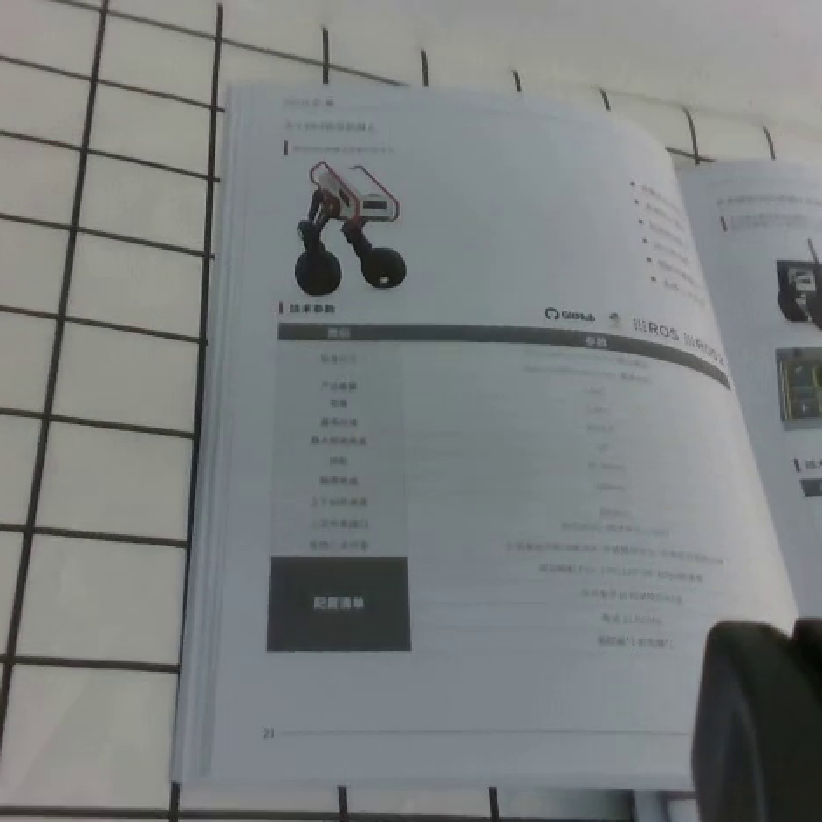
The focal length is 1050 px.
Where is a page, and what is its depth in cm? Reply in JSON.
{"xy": [480, 510], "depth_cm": 35.9}
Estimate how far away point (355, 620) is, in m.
0.336
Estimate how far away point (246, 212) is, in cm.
42.9
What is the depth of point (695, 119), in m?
0.546
